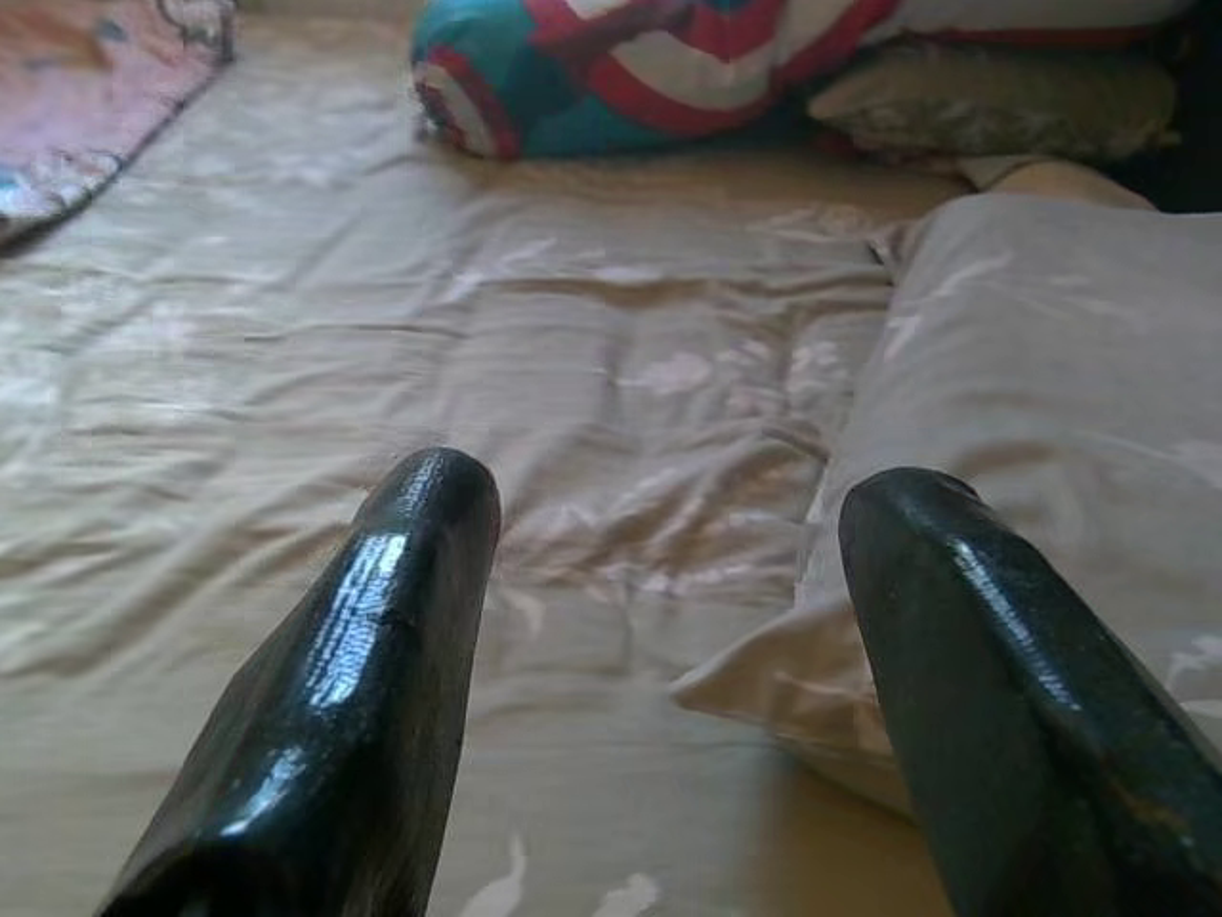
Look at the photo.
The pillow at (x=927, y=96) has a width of 4.5 inches.
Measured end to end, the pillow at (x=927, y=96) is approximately 16.9 inches.
